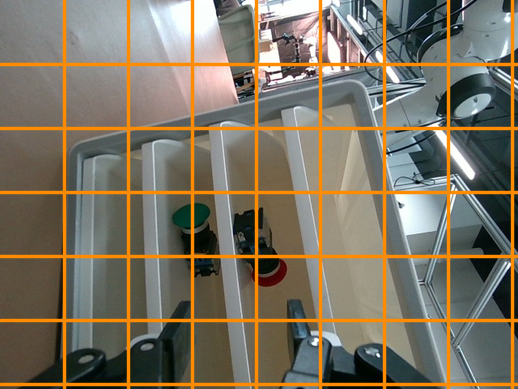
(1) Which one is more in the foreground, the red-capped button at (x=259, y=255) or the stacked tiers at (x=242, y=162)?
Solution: the red-capped button
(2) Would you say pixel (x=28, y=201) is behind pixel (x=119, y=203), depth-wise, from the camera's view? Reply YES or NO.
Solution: NO
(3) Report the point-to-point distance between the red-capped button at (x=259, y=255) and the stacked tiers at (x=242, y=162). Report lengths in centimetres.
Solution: approximately 11.2 centimeters
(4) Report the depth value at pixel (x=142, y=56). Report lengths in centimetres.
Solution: approximately 51.3 centimeters
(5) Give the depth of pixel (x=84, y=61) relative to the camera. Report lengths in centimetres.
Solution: approximately 35.8 centimeters
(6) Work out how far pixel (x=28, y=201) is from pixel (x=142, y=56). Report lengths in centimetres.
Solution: approximately 35.0 centimeters
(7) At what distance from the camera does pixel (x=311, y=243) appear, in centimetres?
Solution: approximately 24.3 centimeters
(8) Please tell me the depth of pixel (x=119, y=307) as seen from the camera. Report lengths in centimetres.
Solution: approximately 29.3 centimeters
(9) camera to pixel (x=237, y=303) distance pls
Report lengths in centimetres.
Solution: approximately 24.1 centimeters
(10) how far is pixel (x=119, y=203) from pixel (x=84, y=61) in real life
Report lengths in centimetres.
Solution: approximately 17.5 centimeters
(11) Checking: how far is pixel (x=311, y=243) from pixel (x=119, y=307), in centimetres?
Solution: approximately 19.2 centimeters
